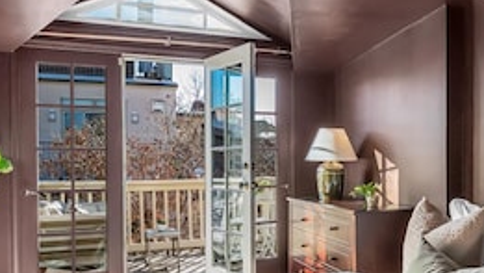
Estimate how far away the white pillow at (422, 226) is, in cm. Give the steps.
Edge pixels: (443, 214), (401, 266)
Actual size ≈ 32.8 cm
Size in the image = √((443 − 401)² + (266 − 214)²) = 67 px
Focal length ≈ 510 px
Distance = focal length × actual size / size in the image = 510 × 32.8 / 67 = 249.7 cm
